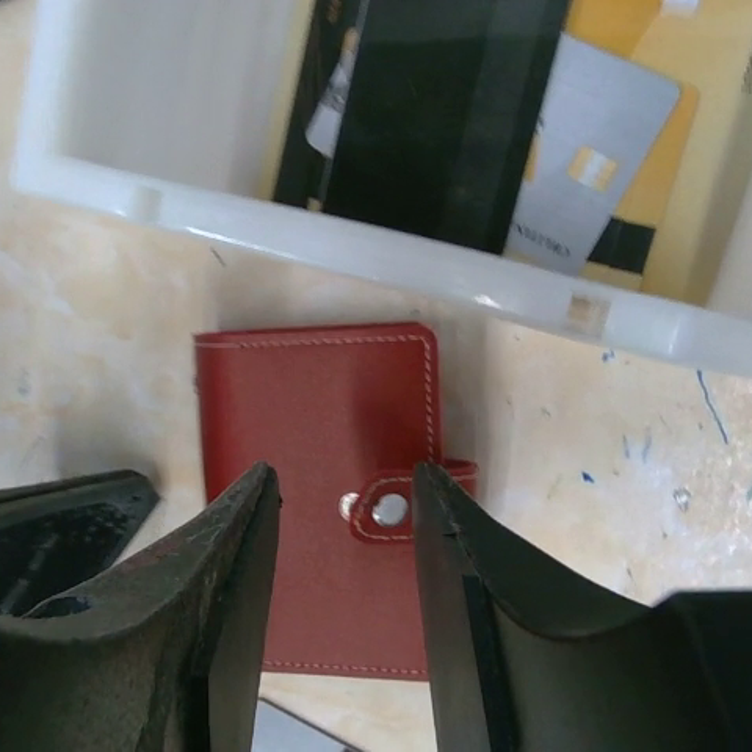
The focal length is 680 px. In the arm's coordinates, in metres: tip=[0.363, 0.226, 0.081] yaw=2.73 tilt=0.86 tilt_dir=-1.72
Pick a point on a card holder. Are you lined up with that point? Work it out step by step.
Card holder: at (317, 395)
Spot straight below the gripper: (395, 445)
Offset right in the picture ≈ -0.023 m
Offset up in the picture ≈ 0.014 m
Picture right, in the arm's axes = (cos(yaw), sin(yaw)) = (cos(2.73), sin(2.73)) = (-0.916, 0.400)
Picture up, in the arm's axes = (-sin(yaw), cos(yaw)) = (-0.400, -0.916)
Move = offset right × picture right + offset up × picture up = -0.023 × (-0.916, 0.400) + 0.014 × (-0.400, -0.916) = (0.015, -0.022) m
Goal = tip + move = (0.363, 0.226) + (0.015, -0.022) = (0.378, 0.204) m
Distance to move = √(0.015² + (-0.022)²) = 0.027 m
Lined up (within 0.02 m)? 0.027 ≥ 0.02, so no
